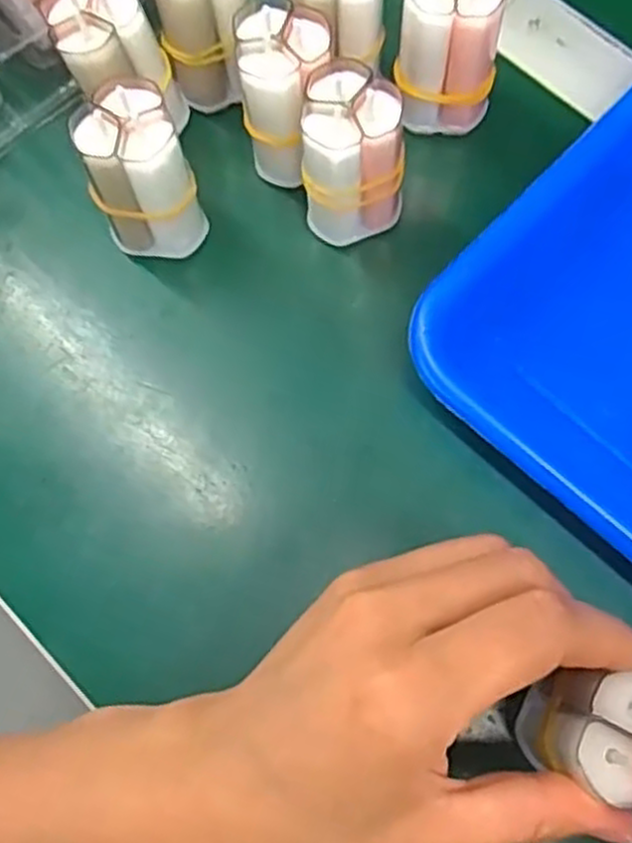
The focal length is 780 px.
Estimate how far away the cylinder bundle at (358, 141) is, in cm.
28.2
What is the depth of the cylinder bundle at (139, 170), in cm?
28.1
